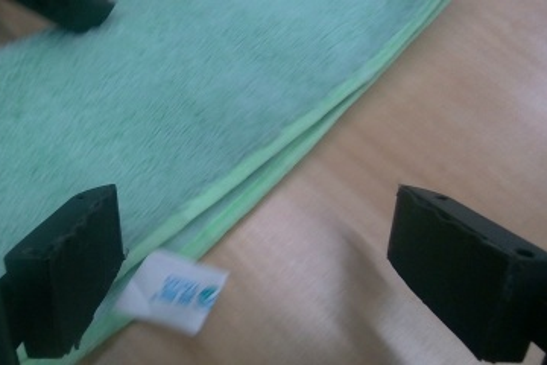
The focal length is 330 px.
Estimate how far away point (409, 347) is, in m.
0.101
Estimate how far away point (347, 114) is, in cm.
13.9
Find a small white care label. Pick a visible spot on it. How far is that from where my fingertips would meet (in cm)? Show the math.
Where the fingertips would meet: pixel (252, 201), depth ≈ 11.2 cm
Small white care label: pixel (170, 292), depth ≈ 10.9 cm
Forward = object depth − fingertip depth = 10.9 − 11.2 = -0.3 cm
Right of the fingertips ≈ -2.7 cm
Down from the fingertips ≈ 3.0 cm
Distance = √(forward² + right² + down²) = √((-0.3)² + (-2.7)² + 3.0²) = 4.0 cm
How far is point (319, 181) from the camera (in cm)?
12.6
